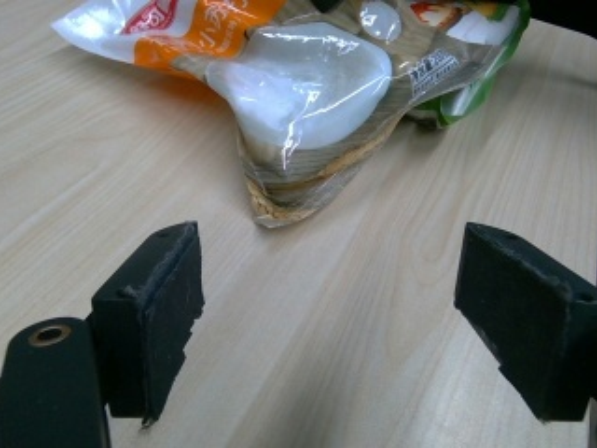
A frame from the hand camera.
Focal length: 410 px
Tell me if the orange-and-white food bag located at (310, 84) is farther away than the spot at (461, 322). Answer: yes
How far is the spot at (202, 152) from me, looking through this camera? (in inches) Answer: around 8.2 inches
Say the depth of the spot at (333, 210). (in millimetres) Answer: around 194 millimetres
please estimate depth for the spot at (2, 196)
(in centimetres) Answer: around 18.0 centimetres
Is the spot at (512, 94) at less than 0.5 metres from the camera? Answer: yes
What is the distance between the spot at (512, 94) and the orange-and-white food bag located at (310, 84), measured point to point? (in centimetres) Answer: around 16.1 centimetres
